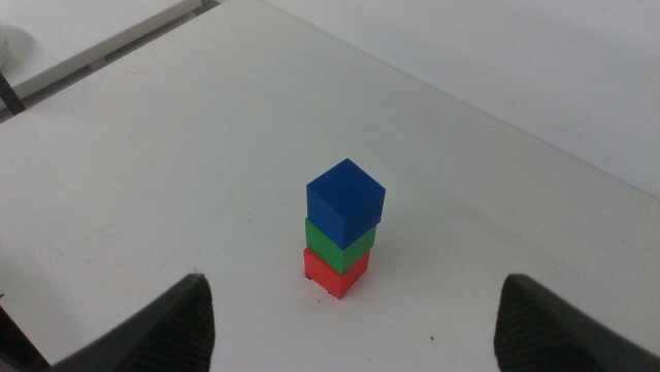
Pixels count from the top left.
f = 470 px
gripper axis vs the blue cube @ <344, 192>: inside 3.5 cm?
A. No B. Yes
A.

